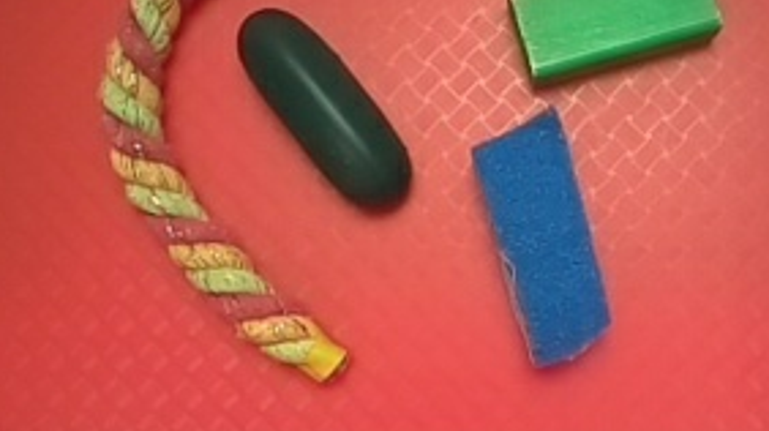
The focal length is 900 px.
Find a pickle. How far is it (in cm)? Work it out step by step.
Location: (323, 110)
Edges: (252, 14), (396, 203)
Size in pixels = √((396 − 252)² + (203 − 14)²) = 238 px
Physical size ≈ 7.3 cm
Distance = focal length × physical size ÷ size in pixels = 900 × 7.3 ÷ 238 = 27.6 cm
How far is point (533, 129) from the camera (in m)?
0.265
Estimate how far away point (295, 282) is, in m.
0.285
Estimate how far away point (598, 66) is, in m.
0.279
